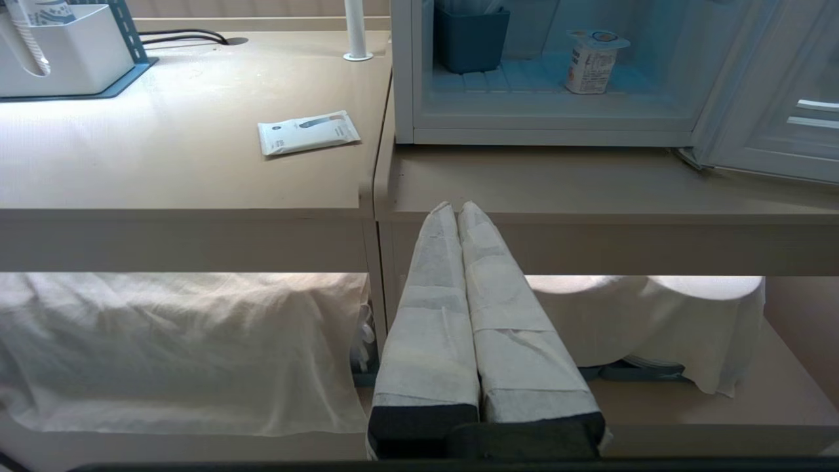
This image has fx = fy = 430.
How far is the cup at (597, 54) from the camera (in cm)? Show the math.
True size ~ 7.3 cm
Endpoints: (596, 94), (599, 31)
Apparent size = sqrt((599 - 596)**2 + (94 - 31)**2) = 63 px
Distance from the camera = focal length * true size / apparent size = 430 * 7.3 / 63 = 49.8 cm
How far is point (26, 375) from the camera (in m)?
0.803
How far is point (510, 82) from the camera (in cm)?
56.1
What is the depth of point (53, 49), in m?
0.631
